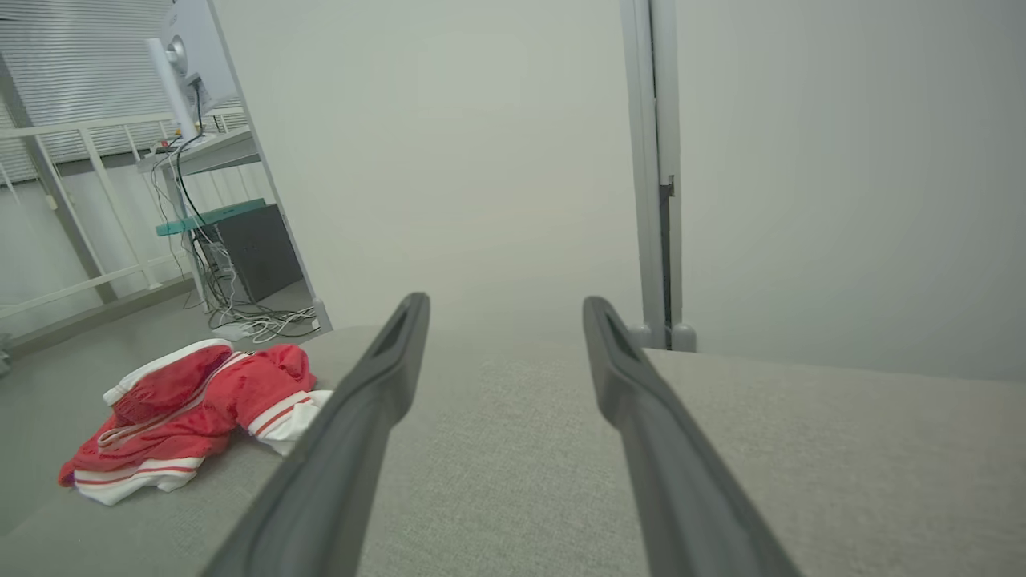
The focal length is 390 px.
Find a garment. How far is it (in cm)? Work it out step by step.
Position in the image: (208, 389)
Edges: (168, 355), (202, 462)
Size in the image = √((202 - 168)² + (462 - 355)²) = 112 px
Physical size ≈ 10.3 cm
Distance = focal length × physical size / size in the image = 390 × 10.3 / 112 = 35.9 cm
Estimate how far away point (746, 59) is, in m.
0.51
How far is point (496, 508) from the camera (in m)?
0.26
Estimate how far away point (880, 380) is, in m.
0.33
